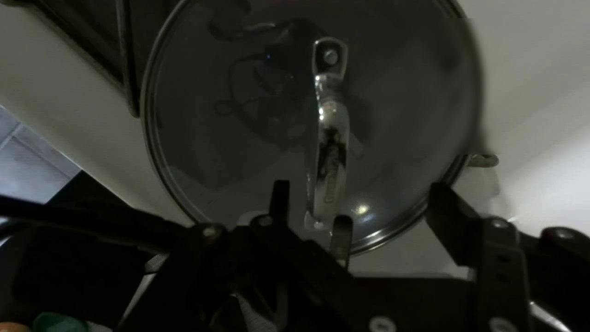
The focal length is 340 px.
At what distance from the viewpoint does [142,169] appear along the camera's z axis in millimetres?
298

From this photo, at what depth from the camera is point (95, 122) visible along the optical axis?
275 millimetres

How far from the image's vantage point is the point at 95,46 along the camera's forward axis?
25.9 centimetres

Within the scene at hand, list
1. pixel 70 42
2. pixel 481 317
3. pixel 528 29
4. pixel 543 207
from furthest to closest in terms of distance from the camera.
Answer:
pixel 543 207 → pixel 528 29 → pixel 70 42 → pixel 481 317

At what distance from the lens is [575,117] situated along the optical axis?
324mm

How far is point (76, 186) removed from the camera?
502 mm

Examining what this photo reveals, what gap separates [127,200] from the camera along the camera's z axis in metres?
0.305

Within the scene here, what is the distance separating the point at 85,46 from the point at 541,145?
1.364 feet

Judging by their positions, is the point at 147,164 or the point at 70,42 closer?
the point at 70,42

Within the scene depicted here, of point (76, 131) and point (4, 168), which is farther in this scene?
point (4, 168)

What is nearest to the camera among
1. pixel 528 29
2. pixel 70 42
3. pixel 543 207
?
pixel 70 42

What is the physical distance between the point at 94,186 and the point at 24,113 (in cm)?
26.7

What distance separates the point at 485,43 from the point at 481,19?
0.067 feet

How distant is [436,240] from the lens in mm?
373

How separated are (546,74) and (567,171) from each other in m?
0.117

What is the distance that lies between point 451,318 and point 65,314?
0.713 meters

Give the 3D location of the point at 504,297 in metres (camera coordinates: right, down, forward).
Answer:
(0.048, 0.030, 0.078)

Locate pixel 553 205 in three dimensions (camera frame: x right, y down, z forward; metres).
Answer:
(0.282, 0.042, 0.372)

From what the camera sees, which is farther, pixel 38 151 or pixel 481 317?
pixel 38 151

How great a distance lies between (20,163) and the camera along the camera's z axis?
122.0cm

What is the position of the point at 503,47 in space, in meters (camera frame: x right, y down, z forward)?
(0.174, -0.101, 0.286)

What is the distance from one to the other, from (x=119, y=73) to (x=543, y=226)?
45.8 cm

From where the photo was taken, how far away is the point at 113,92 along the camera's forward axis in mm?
269
